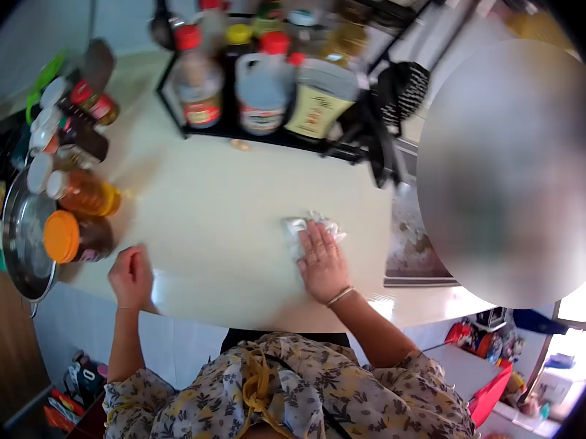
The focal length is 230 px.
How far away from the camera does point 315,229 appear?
1.370ft

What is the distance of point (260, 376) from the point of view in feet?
0.65

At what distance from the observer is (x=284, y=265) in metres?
0.41

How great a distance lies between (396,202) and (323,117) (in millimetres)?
486

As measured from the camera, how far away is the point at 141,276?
0.34m

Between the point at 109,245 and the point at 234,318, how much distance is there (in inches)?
12.16

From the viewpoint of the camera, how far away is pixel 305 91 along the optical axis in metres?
0.26

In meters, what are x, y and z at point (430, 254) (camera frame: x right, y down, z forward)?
(0.508, 0.126, 0.711)

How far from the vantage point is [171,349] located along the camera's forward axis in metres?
1.09

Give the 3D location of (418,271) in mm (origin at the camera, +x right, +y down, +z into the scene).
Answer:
(448, 178, 691)

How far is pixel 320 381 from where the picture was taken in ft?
0.64

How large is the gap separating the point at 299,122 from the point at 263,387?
0.37 meters

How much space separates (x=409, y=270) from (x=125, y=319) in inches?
31.60

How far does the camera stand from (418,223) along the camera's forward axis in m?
0.70

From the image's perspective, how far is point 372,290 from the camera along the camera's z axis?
18.42 inches

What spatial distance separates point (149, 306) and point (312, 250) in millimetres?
341

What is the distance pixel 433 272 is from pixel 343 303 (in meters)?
0.56

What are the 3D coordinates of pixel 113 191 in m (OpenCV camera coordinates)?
(-0.356, -0.060, 0.339)
